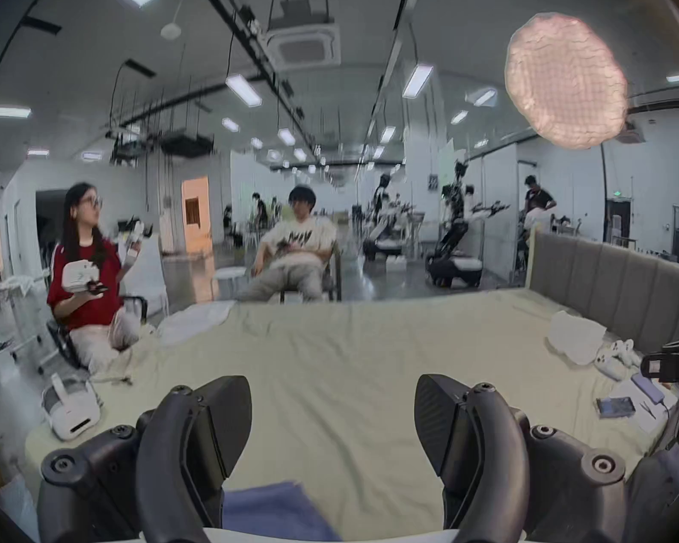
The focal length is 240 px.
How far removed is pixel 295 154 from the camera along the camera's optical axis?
7.103 metres

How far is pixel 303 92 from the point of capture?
5828 mm

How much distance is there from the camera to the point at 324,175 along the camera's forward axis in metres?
7.065

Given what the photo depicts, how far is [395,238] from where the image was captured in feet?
14.859

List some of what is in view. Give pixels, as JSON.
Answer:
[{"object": "blue shirt", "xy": [274, 514]}]

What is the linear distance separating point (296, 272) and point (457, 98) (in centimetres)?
750.7

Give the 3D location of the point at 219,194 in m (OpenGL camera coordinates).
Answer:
(-3.548, 2.300, -6.409)

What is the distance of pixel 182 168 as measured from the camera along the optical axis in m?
5.948

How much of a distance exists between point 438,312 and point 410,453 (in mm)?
729

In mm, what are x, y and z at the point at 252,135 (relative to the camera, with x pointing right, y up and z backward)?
(-2716, 4278, -6536)

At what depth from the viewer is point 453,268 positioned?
2.652 metres

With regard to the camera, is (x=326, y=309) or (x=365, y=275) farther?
(x=365, y=275)

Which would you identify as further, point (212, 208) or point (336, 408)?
point (212, 208)

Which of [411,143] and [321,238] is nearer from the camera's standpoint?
[321,238]

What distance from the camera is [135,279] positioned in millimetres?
1813

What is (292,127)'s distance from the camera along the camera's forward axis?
662.2 cm

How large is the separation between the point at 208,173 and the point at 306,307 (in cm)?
703.7

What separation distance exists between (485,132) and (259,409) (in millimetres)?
8779
